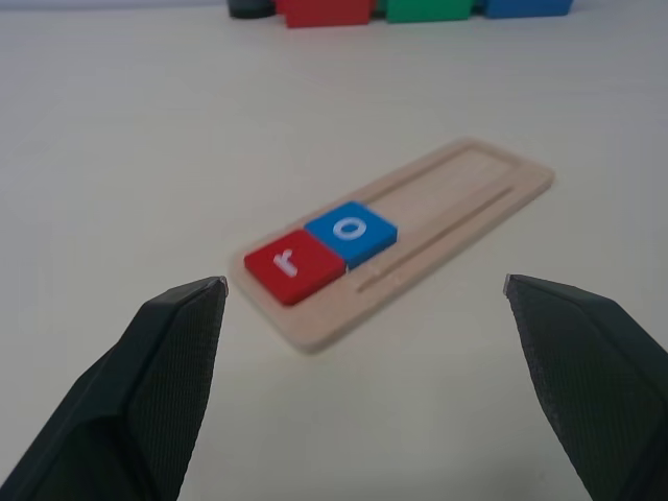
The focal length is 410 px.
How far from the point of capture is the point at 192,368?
0.080 meters

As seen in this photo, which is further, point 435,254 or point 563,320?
point 435,254

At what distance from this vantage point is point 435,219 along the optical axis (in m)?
0.219

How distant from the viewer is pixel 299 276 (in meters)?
0.178

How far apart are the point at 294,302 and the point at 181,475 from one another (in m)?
0.099

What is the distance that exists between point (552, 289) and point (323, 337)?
9.8 cm

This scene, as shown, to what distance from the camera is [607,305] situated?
75mm

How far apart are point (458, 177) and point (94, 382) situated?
0.751 ft

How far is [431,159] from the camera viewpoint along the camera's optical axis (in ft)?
0.870

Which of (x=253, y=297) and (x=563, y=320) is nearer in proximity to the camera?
(x=563, y=320)

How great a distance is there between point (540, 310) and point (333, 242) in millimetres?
113

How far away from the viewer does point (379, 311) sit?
0.181 m

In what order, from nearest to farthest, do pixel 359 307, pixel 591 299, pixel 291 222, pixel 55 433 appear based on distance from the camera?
pixel 55 433
pixel 591 299
pixel 359 307
pixel 291 222

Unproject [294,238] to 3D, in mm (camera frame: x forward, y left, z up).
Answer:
(196, 19, 3)

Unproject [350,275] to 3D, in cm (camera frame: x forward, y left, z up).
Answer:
(18.8, -0.7, -1.3)

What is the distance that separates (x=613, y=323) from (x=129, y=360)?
8.0cm

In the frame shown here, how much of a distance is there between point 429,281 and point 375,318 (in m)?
0.035

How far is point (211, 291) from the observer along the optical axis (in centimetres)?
9.4

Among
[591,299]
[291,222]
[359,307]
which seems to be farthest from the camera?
[291,222]

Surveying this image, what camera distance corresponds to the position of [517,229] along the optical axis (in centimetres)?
22.2

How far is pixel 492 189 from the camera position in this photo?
242 mm

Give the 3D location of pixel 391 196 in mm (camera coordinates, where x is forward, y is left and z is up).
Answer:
(239, -33, 28)

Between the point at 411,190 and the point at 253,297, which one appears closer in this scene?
the point at 253,297
